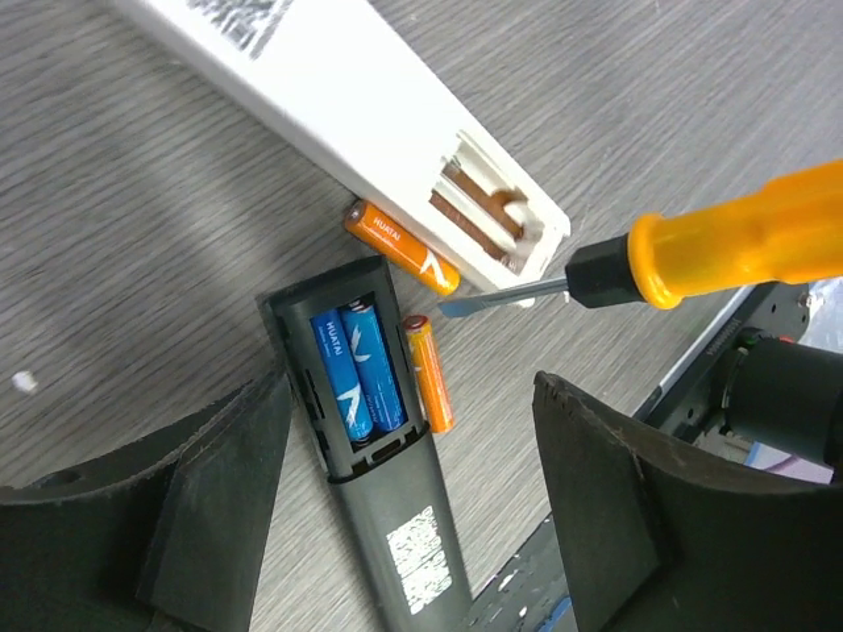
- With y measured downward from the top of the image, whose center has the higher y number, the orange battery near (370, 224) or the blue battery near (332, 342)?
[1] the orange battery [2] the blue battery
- 2
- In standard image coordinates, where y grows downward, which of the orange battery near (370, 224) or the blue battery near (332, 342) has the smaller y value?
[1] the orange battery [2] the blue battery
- 1
